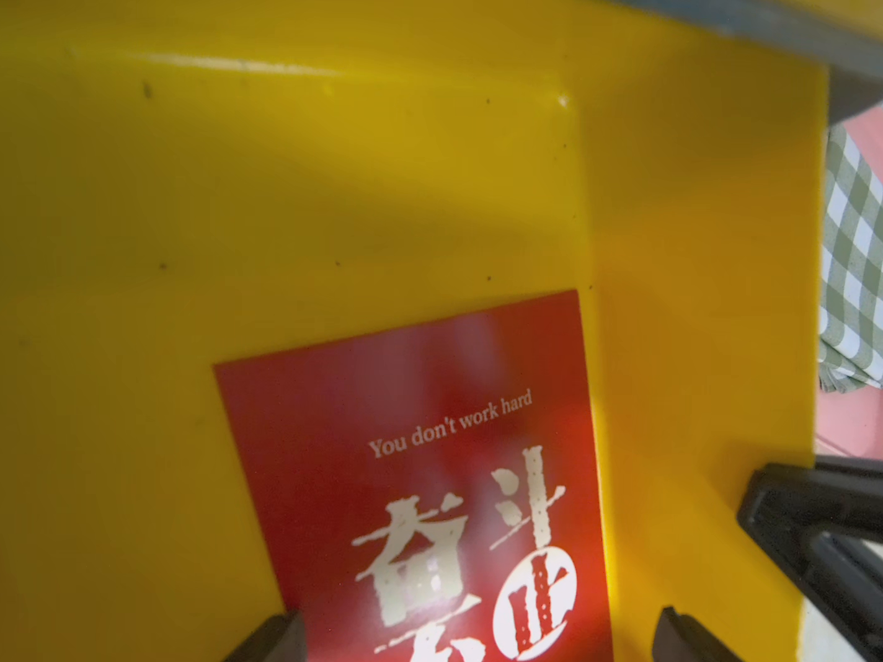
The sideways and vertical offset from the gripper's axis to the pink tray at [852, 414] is 336 mm to the right and 93 mm down.
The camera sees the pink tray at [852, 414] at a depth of 363 mm.
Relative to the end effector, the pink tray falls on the right.
